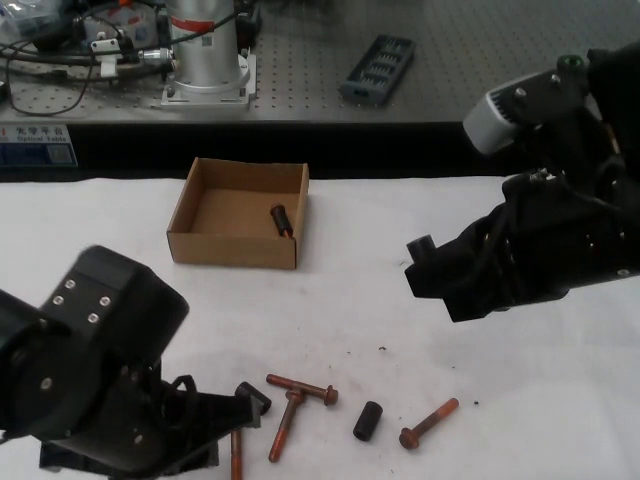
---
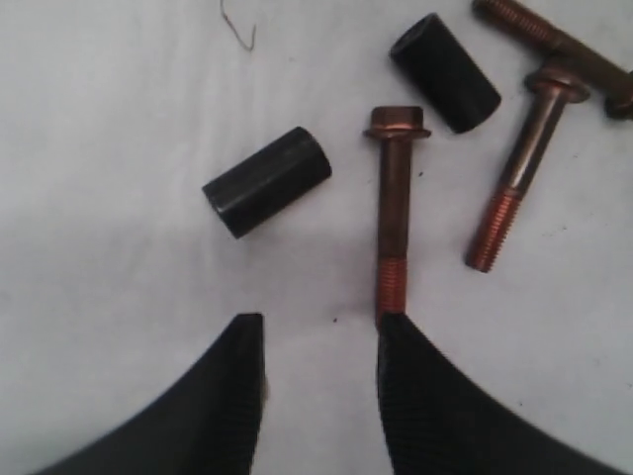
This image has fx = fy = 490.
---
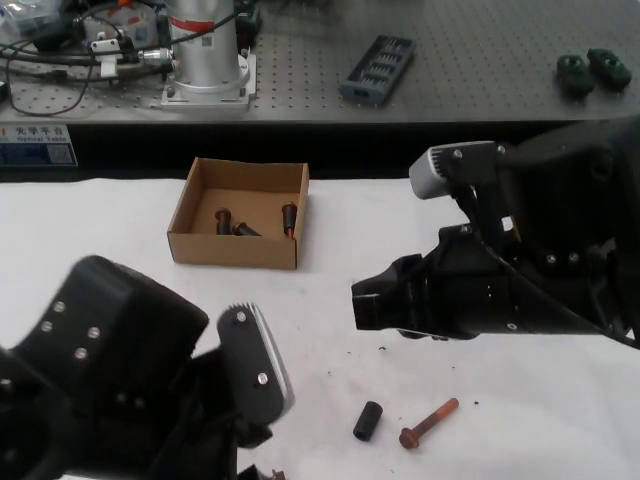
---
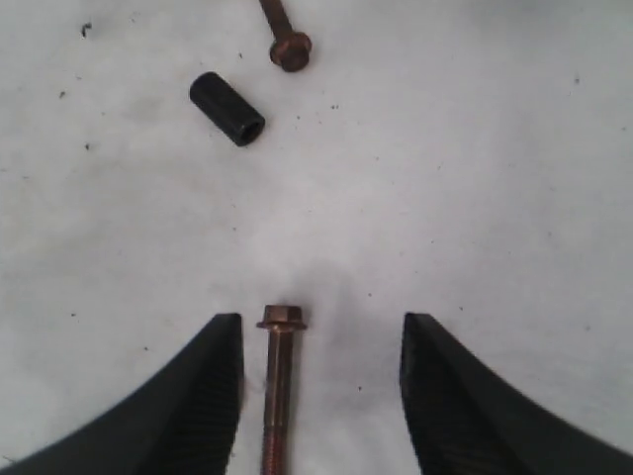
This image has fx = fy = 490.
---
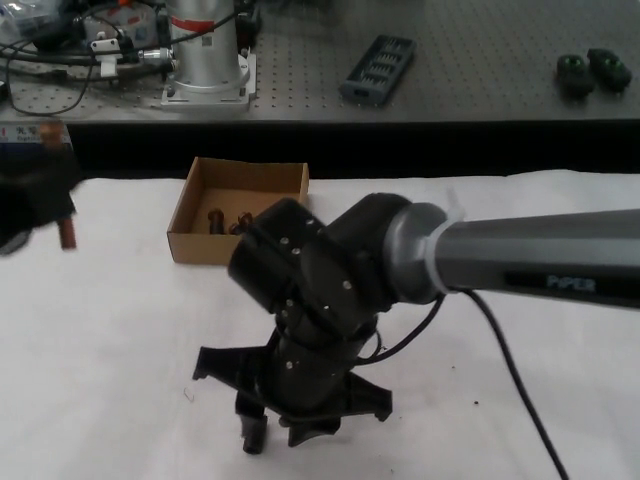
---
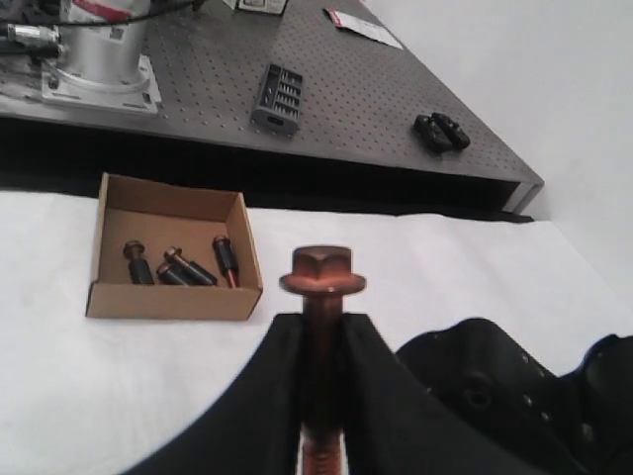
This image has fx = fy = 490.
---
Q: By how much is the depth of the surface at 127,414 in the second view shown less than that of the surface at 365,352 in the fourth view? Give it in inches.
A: 2.1 inches
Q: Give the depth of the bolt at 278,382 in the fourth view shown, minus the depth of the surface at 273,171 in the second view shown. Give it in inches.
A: 2.1 inches
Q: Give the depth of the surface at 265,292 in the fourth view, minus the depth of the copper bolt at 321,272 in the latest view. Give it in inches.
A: 3.9 inches
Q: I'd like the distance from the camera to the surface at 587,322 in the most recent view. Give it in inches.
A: 29.4 inches
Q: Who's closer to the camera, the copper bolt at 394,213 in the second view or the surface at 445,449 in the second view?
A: the surface at 445,449 in the second view
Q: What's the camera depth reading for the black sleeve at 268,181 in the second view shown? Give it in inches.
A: 5.4 inches
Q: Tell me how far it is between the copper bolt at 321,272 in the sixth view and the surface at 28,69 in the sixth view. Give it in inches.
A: 24.2 inches
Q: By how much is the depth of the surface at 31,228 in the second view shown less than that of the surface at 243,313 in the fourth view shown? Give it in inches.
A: 2.8 inches
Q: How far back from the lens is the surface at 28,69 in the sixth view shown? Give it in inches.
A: 23.0 inches
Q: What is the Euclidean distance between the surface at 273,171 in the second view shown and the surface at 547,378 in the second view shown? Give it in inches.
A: 5.2 inches
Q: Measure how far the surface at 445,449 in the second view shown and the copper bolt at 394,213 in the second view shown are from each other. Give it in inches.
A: 3.7 inches
